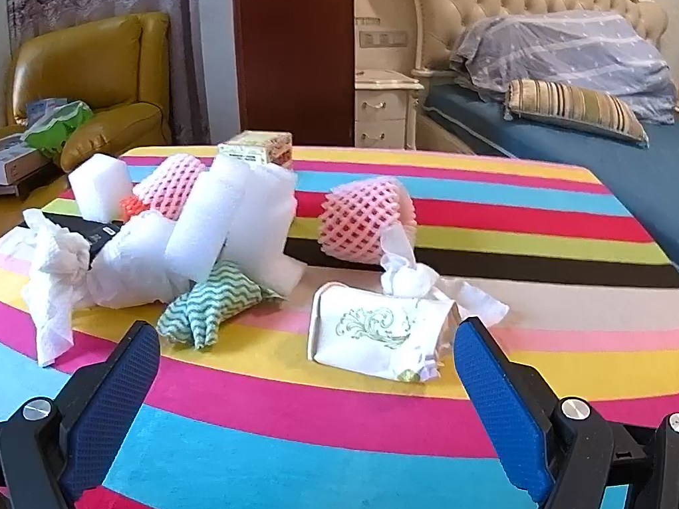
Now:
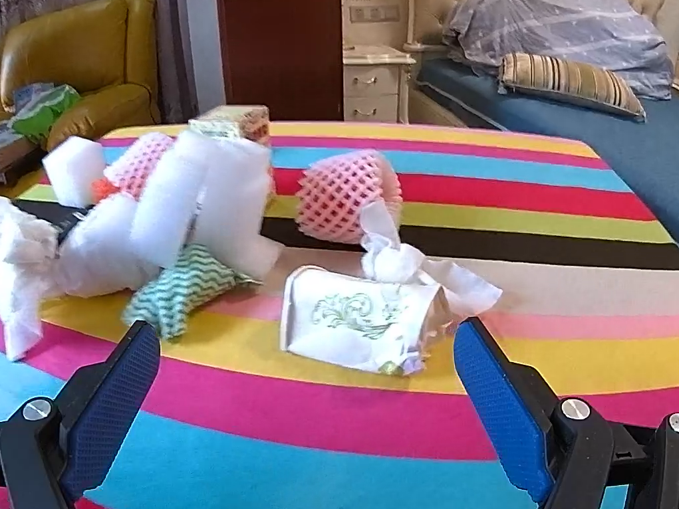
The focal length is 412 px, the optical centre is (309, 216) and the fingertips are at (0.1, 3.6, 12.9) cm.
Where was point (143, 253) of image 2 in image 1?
[177, 268]
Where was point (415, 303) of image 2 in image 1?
[432, 316]
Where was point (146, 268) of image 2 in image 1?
[177, 281]
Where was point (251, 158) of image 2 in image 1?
[281, 183]
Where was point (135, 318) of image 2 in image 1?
[166, 327]
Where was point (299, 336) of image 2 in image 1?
[324, 346]
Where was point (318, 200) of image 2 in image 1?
[340, 222]
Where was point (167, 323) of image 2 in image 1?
[200, 333]
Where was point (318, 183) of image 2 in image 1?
[340, 207]
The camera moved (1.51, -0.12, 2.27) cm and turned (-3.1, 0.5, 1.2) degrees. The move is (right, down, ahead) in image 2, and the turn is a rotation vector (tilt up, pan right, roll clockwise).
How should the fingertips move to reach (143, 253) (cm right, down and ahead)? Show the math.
Same point in image 1: (177, 268)
Lens distortion: too large to triangulate
Depth ≈ 25.4 cm
Right of the camera ≈ -10.9 cm
Down from the camera ≈ 2.4 cm
From the fingertips = (right, down, depth) − fingertips = (-10.9, 2.4, 25.4) − (0.1, 3.6, 12.9) = (-11.0, -1.2, 12.5) cm
Between the fingers? no
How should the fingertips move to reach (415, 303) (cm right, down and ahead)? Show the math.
Same point in image 1: (432, 316)
Lens distortion: too large to triangulate
Depth ≈ 21.4 cm
Right of the camera ≈ 5.8 cm
Down from the camera ≈ 4.7 cm
From the fingertips = (right, down, depth) − fingertips = (5.8, 4.7, 21.4) − (0.1, 3.6, 12.9) = (5.7, 1.1, 8.5) cm
Between the fingers? no
